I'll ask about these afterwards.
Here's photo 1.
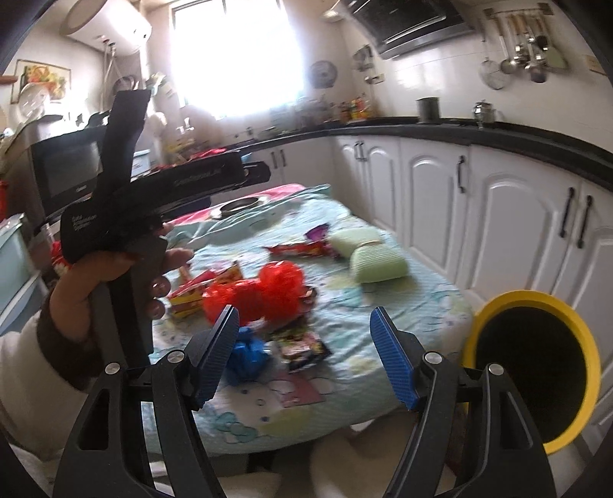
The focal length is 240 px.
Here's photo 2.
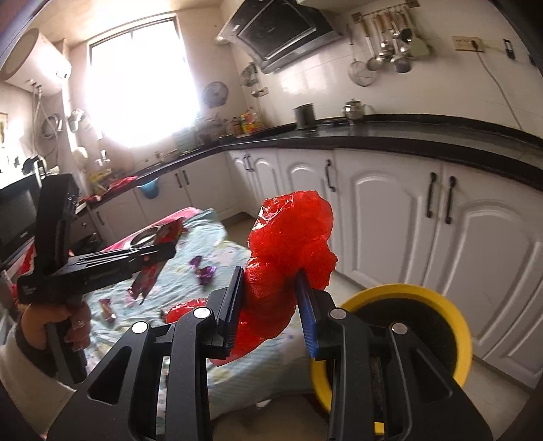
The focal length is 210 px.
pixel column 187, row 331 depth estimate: 6.4 cm
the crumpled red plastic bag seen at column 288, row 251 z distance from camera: 11.7 cm
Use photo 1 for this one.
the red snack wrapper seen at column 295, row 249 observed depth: 40.2 cm
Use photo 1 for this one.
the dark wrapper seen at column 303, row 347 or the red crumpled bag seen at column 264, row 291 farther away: The red crumpled bag
